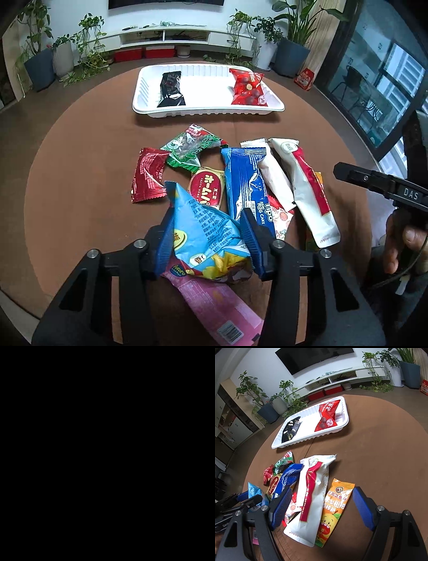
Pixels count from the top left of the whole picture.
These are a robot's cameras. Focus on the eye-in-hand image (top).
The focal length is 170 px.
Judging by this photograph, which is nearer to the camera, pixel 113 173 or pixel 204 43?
pixel 113 173

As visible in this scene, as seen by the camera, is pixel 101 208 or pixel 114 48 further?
pixel 114 48

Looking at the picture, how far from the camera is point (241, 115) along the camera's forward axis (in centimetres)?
26.2

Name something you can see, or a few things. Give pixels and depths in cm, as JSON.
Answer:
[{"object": "white tray", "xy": [208, 109], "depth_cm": 24.1}, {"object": "light blue chip bag", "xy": [206, 234], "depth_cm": 10.3}, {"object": "bench", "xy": [80, 186], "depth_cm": 14.9}]

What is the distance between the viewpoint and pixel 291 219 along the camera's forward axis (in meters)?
0.18

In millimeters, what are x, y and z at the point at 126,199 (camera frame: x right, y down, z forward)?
(-86, 30, 156)

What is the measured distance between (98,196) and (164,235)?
114mm

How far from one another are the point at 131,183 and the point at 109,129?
0.311 feet

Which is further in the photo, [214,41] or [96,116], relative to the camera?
[214,41]

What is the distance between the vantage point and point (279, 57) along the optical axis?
1.59 m

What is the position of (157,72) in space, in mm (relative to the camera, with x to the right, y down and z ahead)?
(-101, -197, 275)

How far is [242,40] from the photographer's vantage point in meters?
1.32

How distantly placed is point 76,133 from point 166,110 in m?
0.14

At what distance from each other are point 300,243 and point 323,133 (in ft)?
0.77

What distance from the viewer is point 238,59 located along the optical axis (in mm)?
1526

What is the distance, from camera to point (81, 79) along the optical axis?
1.09 meters

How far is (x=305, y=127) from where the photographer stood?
26.9 centimetres

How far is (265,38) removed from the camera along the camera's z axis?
4.321 ft
